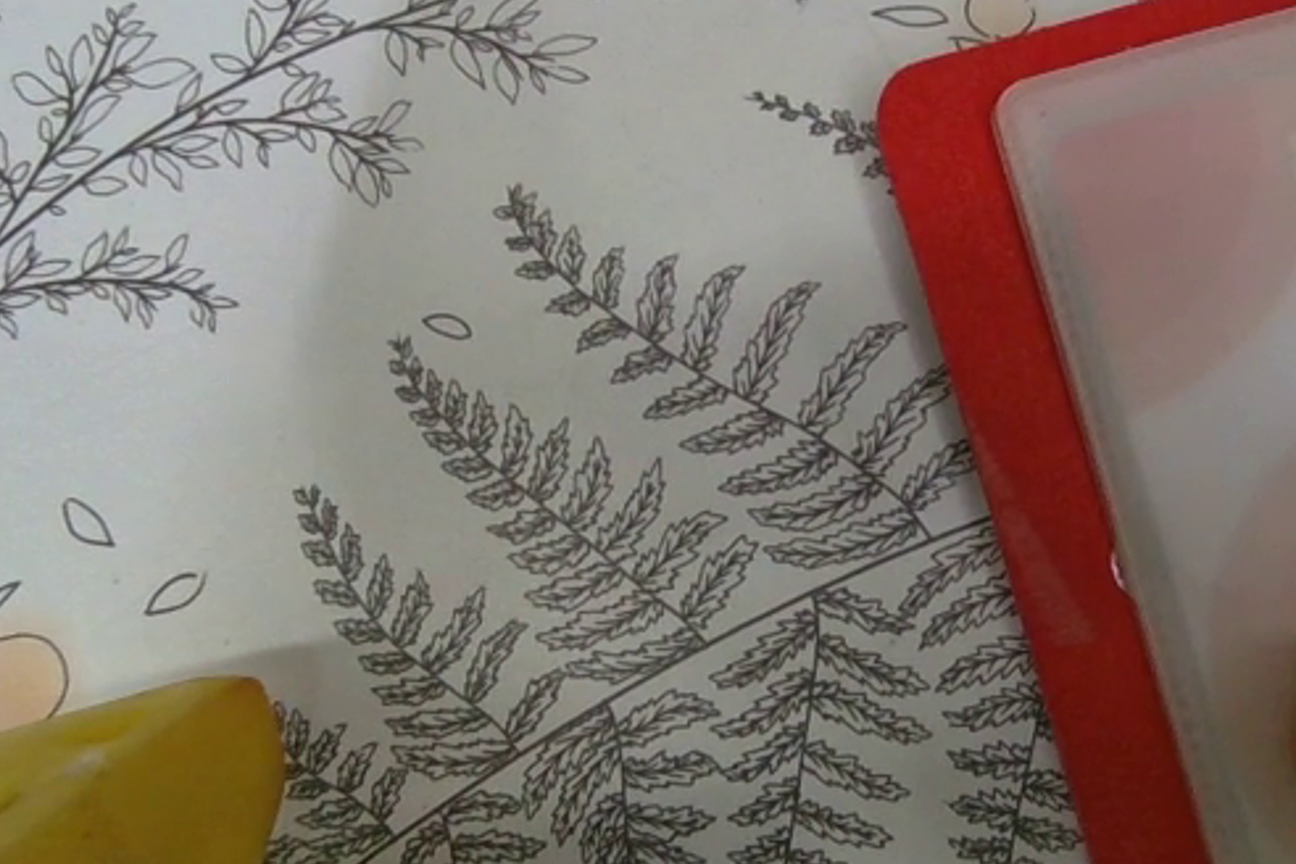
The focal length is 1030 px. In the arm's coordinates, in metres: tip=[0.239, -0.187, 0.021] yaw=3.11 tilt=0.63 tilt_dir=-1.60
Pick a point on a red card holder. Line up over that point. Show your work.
Red card holder: at (1147, 849)
Where the gripper would land: (787, 705)
Gap right in the picture ≈ 0.034 m
Gap up in the picture ≈ -0.014 m
Picture right, in the arm's axes = (cos(yaw), sin(yaw)) = (cos(3.11), sin(3.11)) = (-1.000, 0.032)
Picture up, in the arm's axes = (-sin(yaw), cos(yaw)) = (-0.032, -1.000)
Move = gap right × picture right + gap up × picture up = 0.034 × (-1.000, 0.032) + (-0.014) × (-0.032, -1.000) = (-0.034, 0.015) m
Goal = tip + move = (0.239, -0.187) + (-0.034, 0.015) = (0.205, -0.172) m
Length of the move = √((-0.034)² + 0.015²) = 0.037 m
Lined up before moving (within 0.02 m)? 0.037 ≥ 0.02, so no
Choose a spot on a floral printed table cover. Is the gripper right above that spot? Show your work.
Floral printed table cover: at (422, 327)
Where the gripper would land: (787, 705)
Gap right in the picture ≈ -0.037 m
Gap up in the picture ≈ 0.038 m
Picture right, in the arm's axes = (cos(yaw), sin(yaw)) = (cos(3.11), sin(3.11)) = (-1.000, 0.032)
Picture up, in the arm's axes = (-sin(yaw), cos(yaw)) = (-0.032, -1.000)
Move = gap right × picture right + gap up × picture up = -0.037 × (-1.000, 0.032) + 0.038 × (-0.032, -1.000) = (0.036, -0.039) m
Goal = tip + move = (0.239, -0.187) + (0.036, -0.039) = (0.275, -0.226) m
Length of the move = √(0.036² + (-0.039)²) = 0.053 m
Lined up (within 0.02 m)? 0.053 ≥ 0.02, so no
